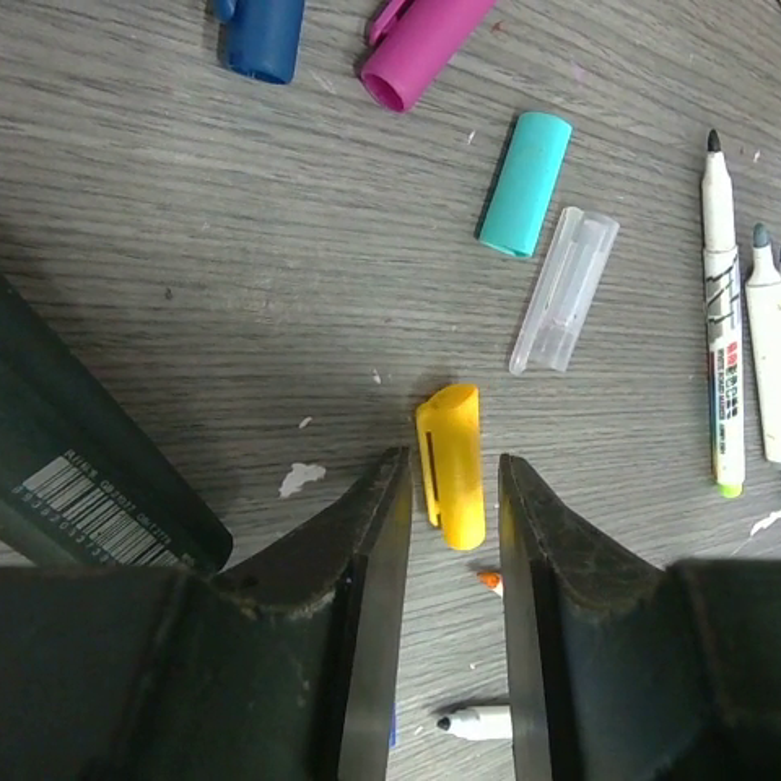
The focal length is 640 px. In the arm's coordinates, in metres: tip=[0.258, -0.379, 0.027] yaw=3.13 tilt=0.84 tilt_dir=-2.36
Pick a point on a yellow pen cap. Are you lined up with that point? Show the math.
Yellow pen cap: at (448, 418)
Where the gripper would land if it went straight down: (451, 465)
Gap right in the image ≈ -0.001 m
Gap up in the image ≈ 0.012 m
Image right, in the arm's axes = (cos(yaw), sin(yaw)) = (cos(3.13), sin(3.13)) = (-1.000, 0.012)
Image up, in the arm's axes = (-sin(yaw), cos(yaw)) = (-0.012, -1.000)
Move = gap right × image right + gap up × image up = -0.001 × (-1.000, 0.012) + 0.012 × (-0.012, -1.000) = (0.001, -0.012) m
Goal = tip + move = (0.258, -0.379) + (0.001, -0.012) = (0.259, -0.391) m
Length of the move = √(0.001² + (-0.012)²) = 0.012 m
Lined up (within 0.02 m)? 0.012 < 0.02, so yes
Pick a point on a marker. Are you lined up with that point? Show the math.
Marker: at (723, 285)
Where the gripper would land if it went straight down: (451, 465)
Gap right in the image ≈ 0.104 m
Gap up in the image ≈ 0.034 m
Image right, in the arm's axes = (cos(yaw), sin(yaw)) = (cos(3.13), sin(3.13)) = (-1.000, 0.012)
Image up, in the arm's axes = (-sin(yaw), cos(yaw)) = (-0.012, -1.000)
Move = gap right × image right + gap up × image up = 0.104 × (-1.000, 0.012) + 0.034 × (-0.012, -1.000) = (-0.104, -0.033) m
Goal = tip + move = (0.258, -0.379) + (-0.104, -0.033) = (0.154, -0.412) m
Length of the move = √((-0.104)² + (-0.033)²) = 0.109 m
Lined up (within 0.02 m)? 0.109 ≥ 0.02, so no
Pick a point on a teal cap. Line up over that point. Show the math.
Teal cap: at (516, 212)
Where the gripper would land if it went straight down: (451, 465)
Gap right in the image ≈ 0.016 m
Gap up in the image ≈ 0.057 m
Image right, in the arm's axes = (cos(yaw), sin(yaw)) = (cos(3.13), sin(3.13)) = (-1.000, 0.012)
Image up, in the arm's axes = (-sin(yaw), cos(yaw)) = (-0.012, -1.000)
Move = gap right × image right + gap up × image up = 0.016 × (-1.000, 0.012) + 0.057 × (-0.012, -1.000) = (-0.017, -0.057) m
Goal = tip + move = (0.258, -0.379) + (-0.017, -0.057) = (0.241, -0.436) m
Length of the move = √((-0.017)² + (-0.057)²) = 0.059 m
Lined up before moving (within 0.02 m)? 0.059 ≥ 0.02, so no
